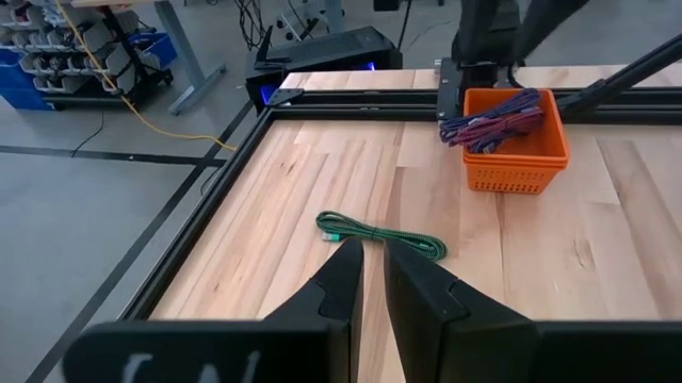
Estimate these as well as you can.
How far back from the lens is the spot at (321, 63)?
Approximately 1.22 meters.
How far back from the lens is the spot at (51, 307)?
Approximately 1.55 meters.
How far back from the lens is the spot at (274, 57)?
Approximately 1.29 meters.
How far back from the lens is the spot at (569, 230)?
Approximately 0.40 meters.
How far back from the lens is the spot at (86, 156)?
Approximately 2.43 meters.
How far back from the lens is the spot at (234, 93)?
Approximately 2.81 meters.
What is the depth value of the spot at (347, 116)?
Approximately 0.62 meters.
Distance between the spot at (234, 93) and the spot at (274, 57) please
Approximately 1.68 meters.
